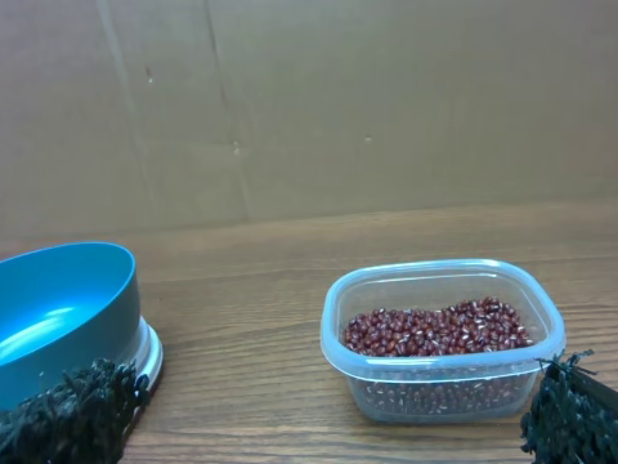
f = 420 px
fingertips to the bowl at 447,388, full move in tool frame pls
right by 6.6 cm, then down by 12.6 cm, then forward by 12.4 cm
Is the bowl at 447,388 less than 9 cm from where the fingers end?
no
